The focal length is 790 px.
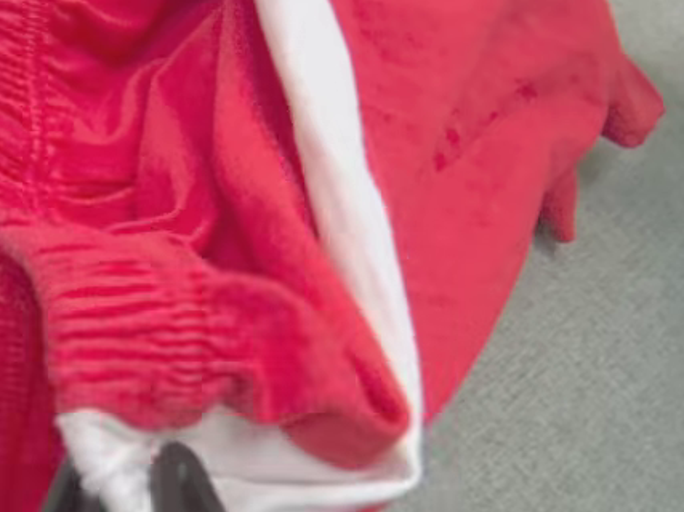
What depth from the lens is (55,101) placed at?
0.549ft

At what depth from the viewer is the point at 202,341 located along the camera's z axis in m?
0.100

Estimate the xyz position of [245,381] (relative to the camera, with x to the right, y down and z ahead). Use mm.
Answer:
(-12, 16, 102)

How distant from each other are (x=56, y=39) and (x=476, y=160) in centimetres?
10.2

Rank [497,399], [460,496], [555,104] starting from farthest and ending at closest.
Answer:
[555,104] → [497,399] → [460,496]

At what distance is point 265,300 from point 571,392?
13.2 centimetres

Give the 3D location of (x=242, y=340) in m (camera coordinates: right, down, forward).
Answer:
(-0.013, 0.011, 0.102)

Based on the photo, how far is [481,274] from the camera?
19.6 cm

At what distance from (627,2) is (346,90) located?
25.8 centimetres

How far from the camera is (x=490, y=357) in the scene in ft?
0.683

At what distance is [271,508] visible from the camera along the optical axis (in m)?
0.107

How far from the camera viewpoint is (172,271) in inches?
4.13

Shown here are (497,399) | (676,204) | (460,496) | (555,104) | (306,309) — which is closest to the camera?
(306,309)

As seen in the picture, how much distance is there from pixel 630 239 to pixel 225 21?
161 millimetres

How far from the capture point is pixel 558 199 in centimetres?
23.6

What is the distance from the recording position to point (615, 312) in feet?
0.801

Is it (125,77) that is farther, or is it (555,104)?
(555,104)

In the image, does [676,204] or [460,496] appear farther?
[676,204]

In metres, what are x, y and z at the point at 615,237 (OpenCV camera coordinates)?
(0.081, -0.004, 0.267)

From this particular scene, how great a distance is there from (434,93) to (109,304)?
0.112 m

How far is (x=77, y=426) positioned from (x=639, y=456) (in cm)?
16.5

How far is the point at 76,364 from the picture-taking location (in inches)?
3.63
